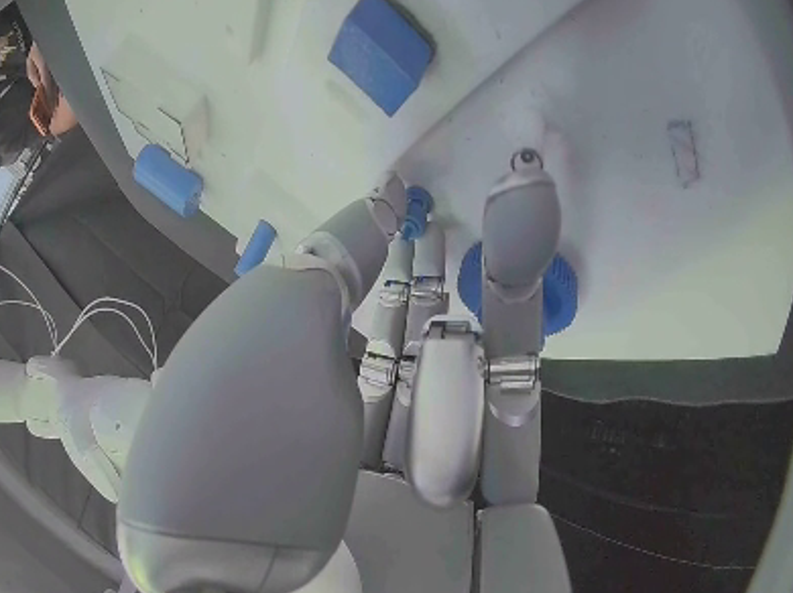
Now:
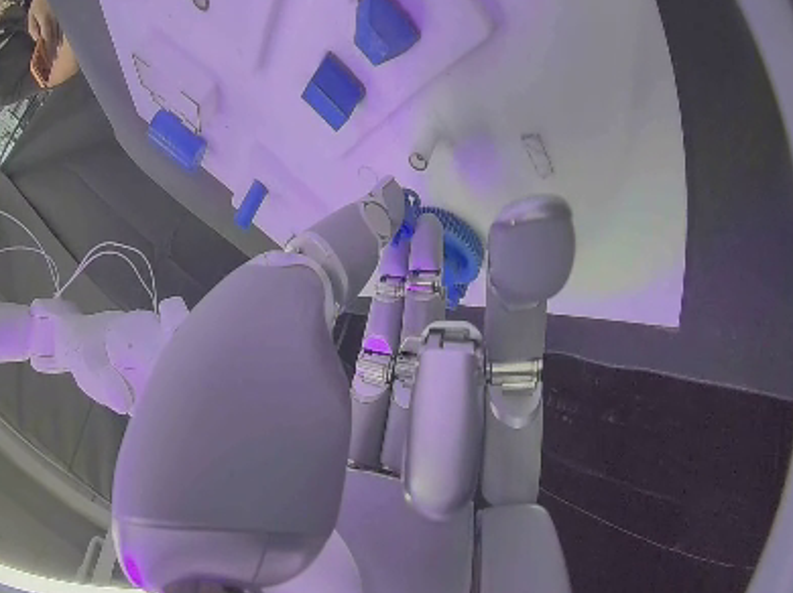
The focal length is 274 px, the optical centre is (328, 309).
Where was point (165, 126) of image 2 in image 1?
[153, 163]
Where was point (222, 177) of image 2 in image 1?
[224, 221]
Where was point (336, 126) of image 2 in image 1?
[390, 109]
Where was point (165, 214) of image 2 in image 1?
[174, 265]
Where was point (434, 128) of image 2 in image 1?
[539, 115]
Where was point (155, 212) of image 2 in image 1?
[164, 263]
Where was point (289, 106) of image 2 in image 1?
[303, 100]
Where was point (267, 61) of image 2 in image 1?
[268, 37]
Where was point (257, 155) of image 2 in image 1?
[262, 188]
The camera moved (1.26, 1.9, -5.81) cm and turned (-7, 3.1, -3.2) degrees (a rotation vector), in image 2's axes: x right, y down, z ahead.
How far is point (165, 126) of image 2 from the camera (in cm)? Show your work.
Match in image 1: (153, 163)
Lens distortion: too large to triangulate
Depth by eye ≈ 23.4 cm
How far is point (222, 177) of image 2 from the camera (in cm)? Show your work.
Match in image 1: (224, 221)
Lens distortion: too large to triangulate
Depth by eye ≈ 31.7 cm
